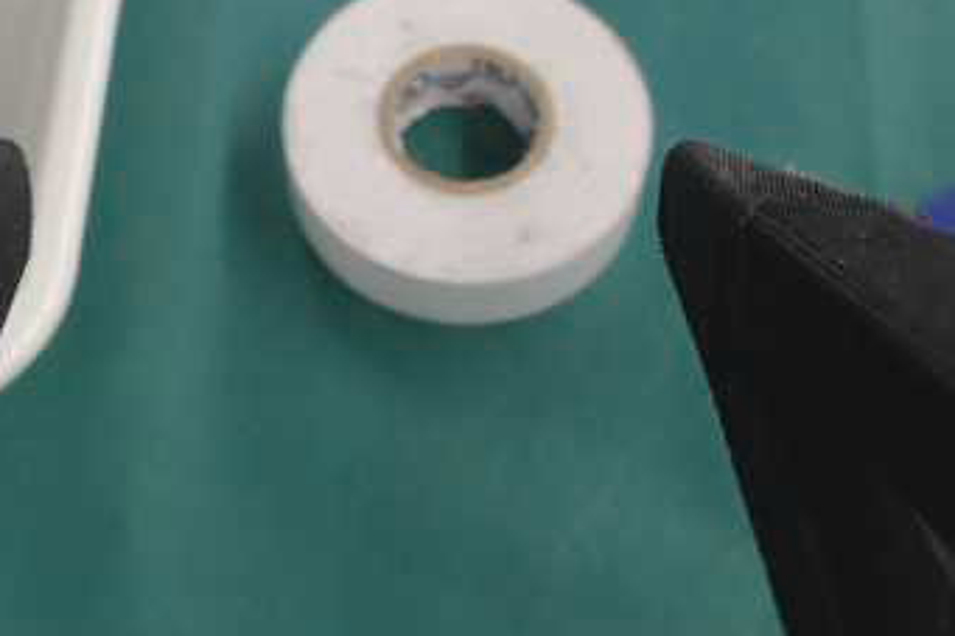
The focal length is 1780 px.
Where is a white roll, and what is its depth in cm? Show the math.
Position in the image: (471, 253)
Edges: (287, 148), (651, 148)
Apparent span = 651 - 287 = 364 px
Physical span ≈ 7.5 cm
Distance from the camera = focal length * physical span / apparent span = 1780 * 7.5 / 364 = 36.7 cm
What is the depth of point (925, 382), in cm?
10.8
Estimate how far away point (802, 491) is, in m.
0.135
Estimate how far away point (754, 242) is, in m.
0.138
